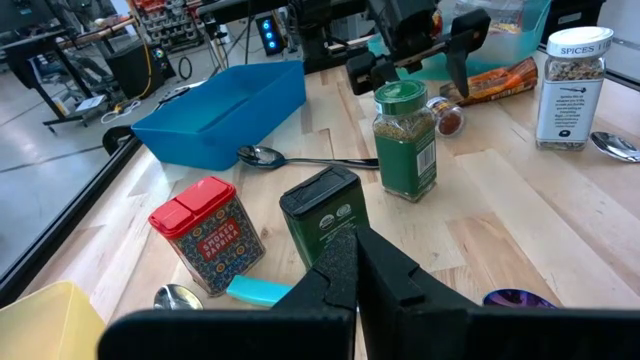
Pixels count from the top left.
- With respect to the picture, does the red tin at (205, 235) head down or up to reach the green-lidded spice jar at (406, 140)?
= up
- The red tin at (205, 235) is the destination. Which way should the dark green tin at (325, 215) be pushed: left or right?
= left
- Which way across the photo must the green-lidded spice jar at (406, 140) be dragged so that it reaches the red tin at (205, 235)? Answer right or left.
= left
